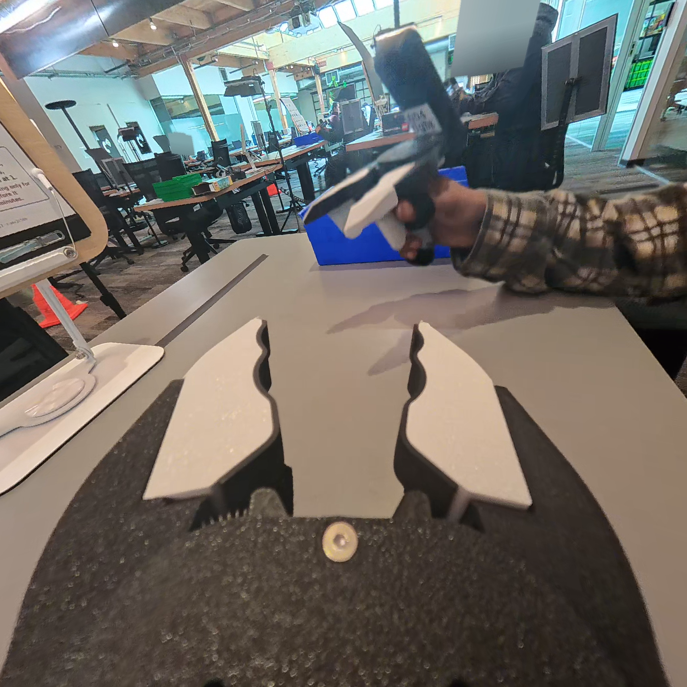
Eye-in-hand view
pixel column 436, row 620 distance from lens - 0.041 m
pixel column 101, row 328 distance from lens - 2.342 m
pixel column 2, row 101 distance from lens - 0.306 m
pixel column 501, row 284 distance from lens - 0.397 m
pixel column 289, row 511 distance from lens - 0.213 m
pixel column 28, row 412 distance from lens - 0.349 m
